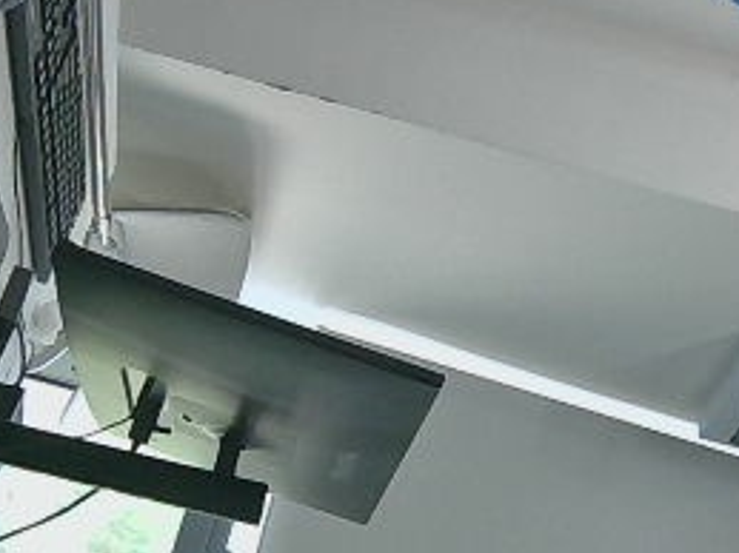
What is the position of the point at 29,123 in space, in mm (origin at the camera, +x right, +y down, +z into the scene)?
(-330, -148, 1291)

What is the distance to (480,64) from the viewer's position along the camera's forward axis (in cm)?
249.1

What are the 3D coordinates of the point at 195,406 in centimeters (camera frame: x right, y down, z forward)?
(-15.9, 11.8, 120.0)

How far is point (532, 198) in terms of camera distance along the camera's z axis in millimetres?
2473

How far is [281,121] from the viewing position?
2.46 m

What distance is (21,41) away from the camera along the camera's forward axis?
1.21 meters

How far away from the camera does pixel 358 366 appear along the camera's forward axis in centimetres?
101.2

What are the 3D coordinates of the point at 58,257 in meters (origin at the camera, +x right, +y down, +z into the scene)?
(-0.239, -0.014, 1.013)

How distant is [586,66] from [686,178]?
0.29 metres

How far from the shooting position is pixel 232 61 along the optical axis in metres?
2.41

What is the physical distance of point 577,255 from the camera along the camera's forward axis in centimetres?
257.6

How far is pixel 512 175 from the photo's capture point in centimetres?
243.7

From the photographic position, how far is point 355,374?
3.364 feet
